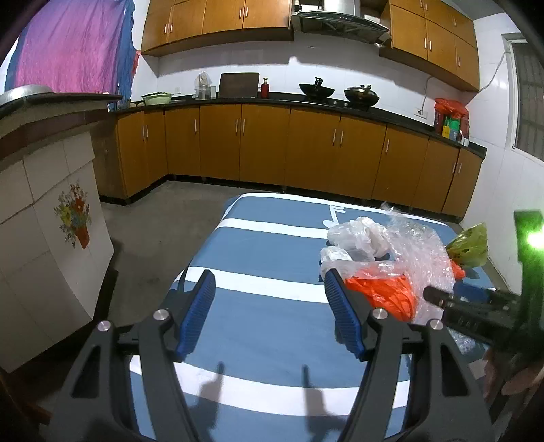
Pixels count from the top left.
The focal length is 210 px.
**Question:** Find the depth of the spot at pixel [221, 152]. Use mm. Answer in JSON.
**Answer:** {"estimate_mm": 1633}

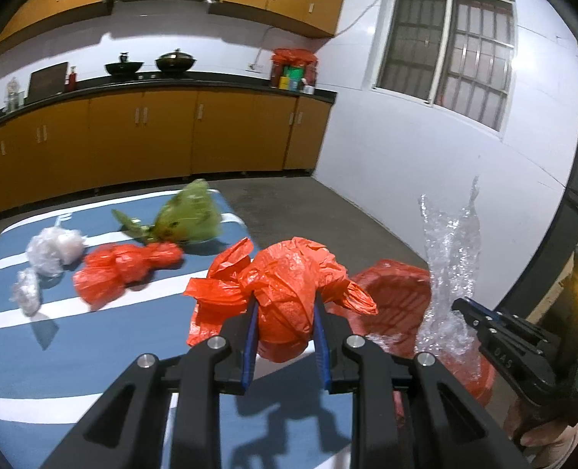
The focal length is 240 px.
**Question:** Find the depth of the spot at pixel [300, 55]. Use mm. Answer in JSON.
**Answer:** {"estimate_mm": 1741}

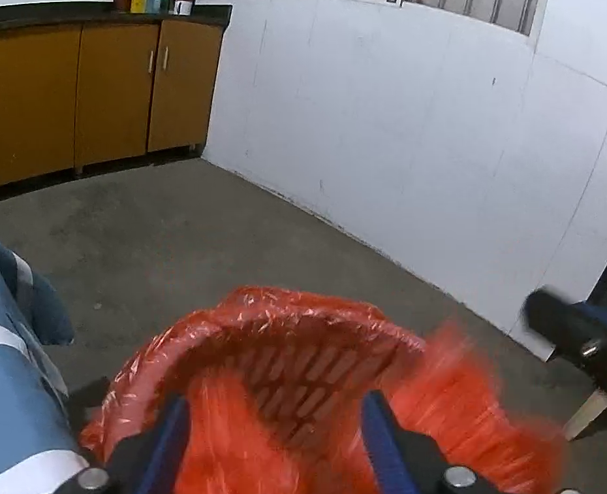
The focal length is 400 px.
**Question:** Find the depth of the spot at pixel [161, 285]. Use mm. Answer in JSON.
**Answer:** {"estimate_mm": 1111}

